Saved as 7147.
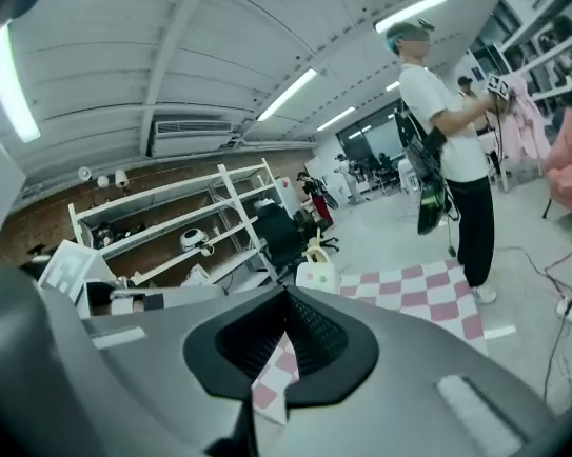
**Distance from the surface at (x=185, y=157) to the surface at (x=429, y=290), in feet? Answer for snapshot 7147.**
10.2 feet

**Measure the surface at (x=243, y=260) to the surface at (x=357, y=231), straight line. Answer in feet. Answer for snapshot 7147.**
6.5 feet

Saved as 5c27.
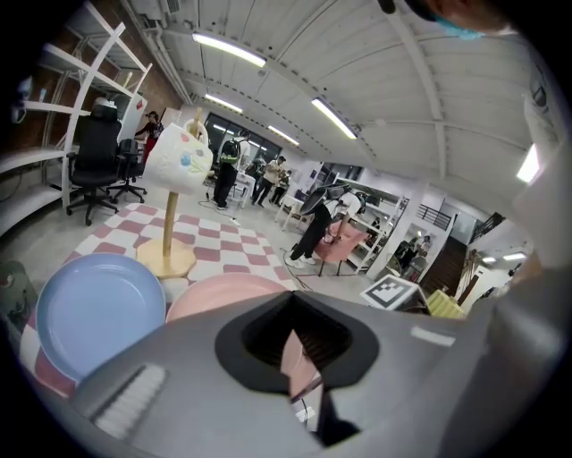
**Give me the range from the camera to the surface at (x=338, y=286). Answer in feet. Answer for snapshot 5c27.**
6.1 feet

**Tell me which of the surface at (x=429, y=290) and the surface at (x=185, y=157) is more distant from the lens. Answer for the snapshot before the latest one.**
The surface at (x=185, y=157)

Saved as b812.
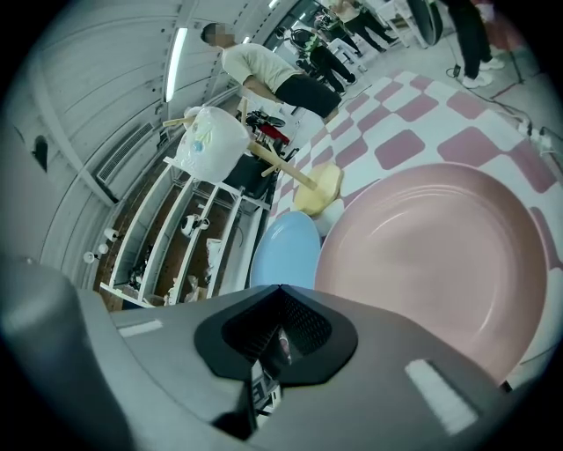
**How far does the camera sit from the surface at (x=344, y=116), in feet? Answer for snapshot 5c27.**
7.2 feet

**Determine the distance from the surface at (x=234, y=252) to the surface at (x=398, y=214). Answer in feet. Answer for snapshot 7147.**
9.6 feet

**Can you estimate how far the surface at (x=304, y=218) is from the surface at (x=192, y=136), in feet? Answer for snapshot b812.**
0.8 feet

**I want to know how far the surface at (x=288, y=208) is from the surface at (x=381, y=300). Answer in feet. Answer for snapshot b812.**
1.1 feet

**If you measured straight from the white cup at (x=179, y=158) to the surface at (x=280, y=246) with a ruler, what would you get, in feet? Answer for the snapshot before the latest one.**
6.9 feet

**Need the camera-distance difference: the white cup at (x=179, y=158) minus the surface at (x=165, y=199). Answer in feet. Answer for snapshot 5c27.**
-5.3 feet

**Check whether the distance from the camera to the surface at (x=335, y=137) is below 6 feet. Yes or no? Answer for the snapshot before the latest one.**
No

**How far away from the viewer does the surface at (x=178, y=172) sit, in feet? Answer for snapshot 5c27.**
0.5 feet

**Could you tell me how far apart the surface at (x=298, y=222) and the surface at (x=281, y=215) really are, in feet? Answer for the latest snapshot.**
0.5 feet

